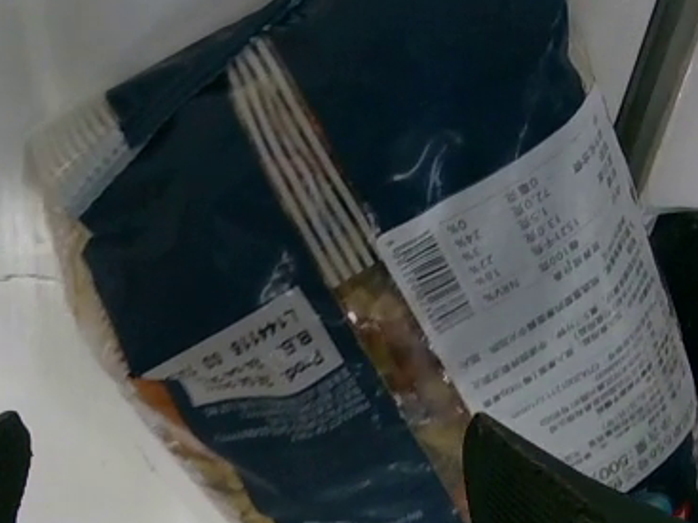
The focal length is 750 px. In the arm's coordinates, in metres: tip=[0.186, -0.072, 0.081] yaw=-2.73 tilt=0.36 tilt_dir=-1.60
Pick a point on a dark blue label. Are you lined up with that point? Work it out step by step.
Dark blue label: at (320, 350)
Where the gripper would land: (234, 385)
Gap right in the image ≈ 0.018 m
Gap up in the image ≈ 0.009 m
Image right, in the arm's axes = (cos(yaw), sin(yaw)) = (cos(-2.73), sin(-2.73)) = (-0.916, -0.400)
Image up, in the arm's axes = (-sin(yaw), cos(yaw)) = (0.400, -0.916)
Move = gap right × image right + gap up × image up = 0.018 × (-0.916, -0.400) + 0.009 × (0.400, -0.916) = (-0.013, -0.015) m
Goal = tip + move = (0.186, -0.072) + (-0.013, -0.015) = (0.173, -0.087) m
Distance to move = √((-0.013)² + (-0.015)²) = 0.01985 m
Lined up (within 0.02 m)? 0.01985 < 0.02, so yes
